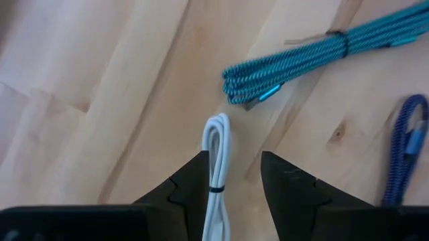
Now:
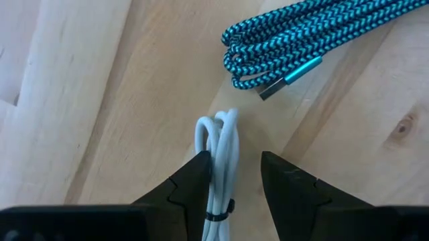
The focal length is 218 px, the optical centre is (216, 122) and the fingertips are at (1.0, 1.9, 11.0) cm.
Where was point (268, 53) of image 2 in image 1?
[249, 83]
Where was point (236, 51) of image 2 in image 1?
[230, 82]
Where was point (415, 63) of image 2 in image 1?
[341, 91]
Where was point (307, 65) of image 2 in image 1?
[272, 90]
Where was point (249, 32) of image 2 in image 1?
[237, 71]
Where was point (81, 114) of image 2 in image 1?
[128, 120]
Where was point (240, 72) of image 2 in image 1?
[232, 94]
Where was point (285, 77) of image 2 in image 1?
[259, 97]
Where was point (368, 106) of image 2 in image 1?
[314, 118]
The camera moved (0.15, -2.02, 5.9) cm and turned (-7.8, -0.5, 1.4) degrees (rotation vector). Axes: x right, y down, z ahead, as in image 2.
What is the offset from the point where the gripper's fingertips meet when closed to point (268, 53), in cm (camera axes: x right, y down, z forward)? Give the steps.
In image 1: (249, 83)
Lens distortion: small, but the parallax is too slight for a reliable depth
Estimated depth ≈ 9.4 cm
Right of the camera = (x − centre x) × depth / focal length = (268 − 216) × 9.4 / 218 = 2.2 cm
Down from the camera = (y − centre y) × depth / focal length = (53 − 122) × 9.4 / 218 = -3.0 cm
Offset = (right, down, depth) − fingertips = (2.2, -3.0, 9.4) − (1.0, 1.9, 11.0) = (1.2, -4.9, -1.6) cm
Between the fingers? no
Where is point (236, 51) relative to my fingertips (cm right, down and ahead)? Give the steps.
In image 1: (230, 82)
Lens distortion: small
Corrected for the turn = (230, 82) rotated by (7.8, 0.5, -1.4) degrees = (231, 50)
Disparity in x = 231 − 236 = -5 px, too small to triangulate
Estimated depth ≈ 9.4 cm
Right of the camera = (x − centre x) × depth / focal length = (236 − 216) × 9.4 / 218 = 0.9 cm
Down from the camera = (y − centre y) × depth / focal length = (51 − 122) × 9.4 / 218 = -3.1 cm
Offset = (right, down, depth) − fingertips = (0.9, -3.1, 9.4) − (1.0, 1.9, 11.0) = (-0.1, -5.0, -1.6) cm
Between the fingers? no
